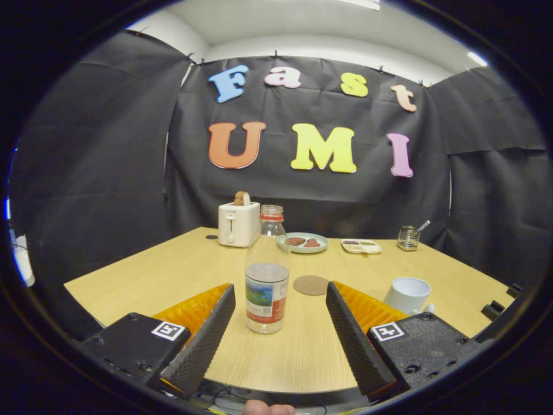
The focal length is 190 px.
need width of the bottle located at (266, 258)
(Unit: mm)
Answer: Roughly 53 millimetres.
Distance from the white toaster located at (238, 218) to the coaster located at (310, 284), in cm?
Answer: Roughly 36.8 centimetres.
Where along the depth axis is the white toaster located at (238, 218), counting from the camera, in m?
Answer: Roughly 0.654 metres.
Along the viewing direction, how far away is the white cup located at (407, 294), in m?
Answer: 0.203 metres from the camera.
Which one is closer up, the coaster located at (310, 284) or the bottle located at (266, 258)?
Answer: Should be the bottle.
